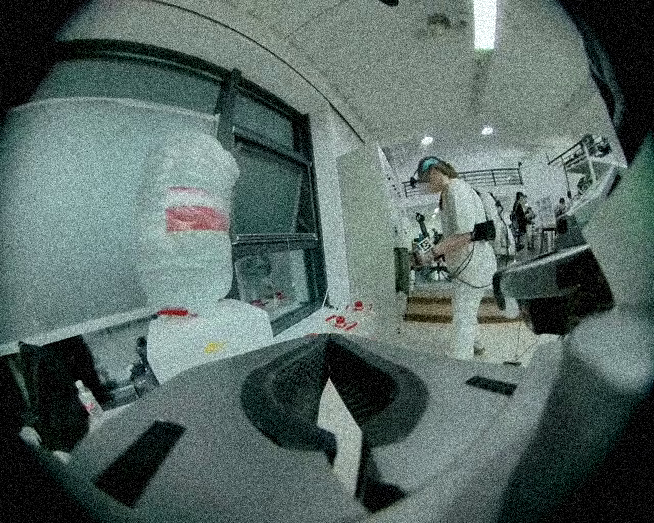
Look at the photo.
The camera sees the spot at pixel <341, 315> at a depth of 127 centimetres.
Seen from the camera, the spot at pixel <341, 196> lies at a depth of 141 centimetres.
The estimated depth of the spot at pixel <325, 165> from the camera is 146 centimetres.
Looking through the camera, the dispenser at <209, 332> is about 28 centimetres away.
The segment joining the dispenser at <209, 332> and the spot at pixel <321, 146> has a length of 184 centimetres.
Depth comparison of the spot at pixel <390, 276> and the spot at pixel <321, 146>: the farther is the spot at pixel <321, 146>.
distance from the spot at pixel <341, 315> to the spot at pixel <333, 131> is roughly 190 centimetres
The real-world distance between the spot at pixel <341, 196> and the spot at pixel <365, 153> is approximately 45 centimetres.
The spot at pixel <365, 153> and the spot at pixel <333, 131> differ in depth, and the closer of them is the spot at pixel <365, 153>.
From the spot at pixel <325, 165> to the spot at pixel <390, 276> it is 126 centimetres.
